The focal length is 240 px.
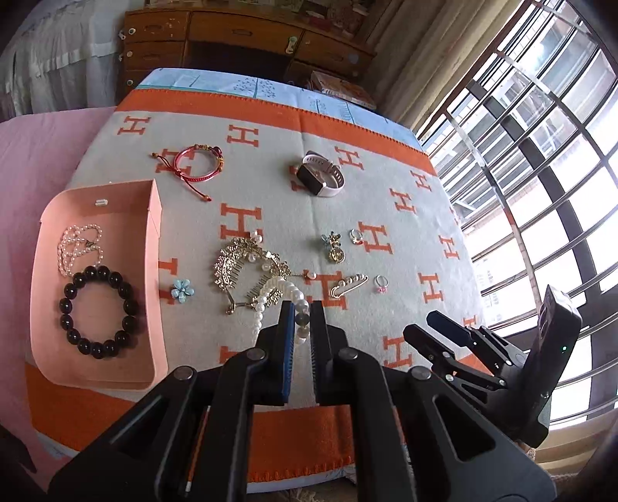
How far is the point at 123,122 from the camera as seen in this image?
0.249 meters

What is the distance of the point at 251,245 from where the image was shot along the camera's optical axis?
0.782 feet

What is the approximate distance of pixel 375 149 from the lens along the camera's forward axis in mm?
418

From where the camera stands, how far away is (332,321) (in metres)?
0.232

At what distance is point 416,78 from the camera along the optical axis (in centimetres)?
58.5

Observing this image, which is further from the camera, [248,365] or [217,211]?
[217,211]

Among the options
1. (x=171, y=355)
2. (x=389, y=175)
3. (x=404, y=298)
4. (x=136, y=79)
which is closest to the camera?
(x=171, y=355)

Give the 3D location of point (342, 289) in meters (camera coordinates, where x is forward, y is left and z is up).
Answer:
(0.253, -0.043, -0.052)

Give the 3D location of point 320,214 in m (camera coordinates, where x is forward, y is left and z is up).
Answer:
(0.291, -0.021, 0.033)

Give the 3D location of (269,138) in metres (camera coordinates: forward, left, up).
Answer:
(0.327, 0.049, 0.152)

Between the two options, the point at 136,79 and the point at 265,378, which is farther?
the point at 136,79

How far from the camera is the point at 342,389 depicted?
0.223ft

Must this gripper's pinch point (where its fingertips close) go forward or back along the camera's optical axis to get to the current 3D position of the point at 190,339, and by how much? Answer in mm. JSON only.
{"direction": "forward", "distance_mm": 47}

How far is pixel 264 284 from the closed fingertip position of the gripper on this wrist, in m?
0.102

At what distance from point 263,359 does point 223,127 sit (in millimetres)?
329

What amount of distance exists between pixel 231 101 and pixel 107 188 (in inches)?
10.60

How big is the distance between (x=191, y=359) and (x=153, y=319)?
50 mm

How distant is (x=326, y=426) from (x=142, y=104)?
0.508 meters

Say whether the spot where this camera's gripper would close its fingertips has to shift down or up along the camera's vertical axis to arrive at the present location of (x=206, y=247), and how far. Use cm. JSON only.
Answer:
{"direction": "up", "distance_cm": 2.9}

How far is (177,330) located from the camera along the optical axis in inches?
6.94

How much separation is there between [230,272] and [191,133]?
210mm

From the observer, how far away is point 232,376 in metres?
0.064

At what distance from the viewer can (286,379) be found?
70mm

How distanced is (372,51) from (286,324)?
1.202 meters

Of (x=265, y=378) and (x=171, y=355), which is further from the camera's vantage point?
(x=171, y=355)

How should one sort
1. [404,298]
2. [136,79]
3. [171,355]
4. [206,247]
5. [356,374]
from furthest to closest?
[136,79], [404,298], [206,247], [171,355], [356,374]

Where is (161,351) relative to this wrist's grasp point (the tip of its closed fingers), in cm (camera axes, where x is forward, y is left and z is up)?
(1.9, 11.3, -5.3)
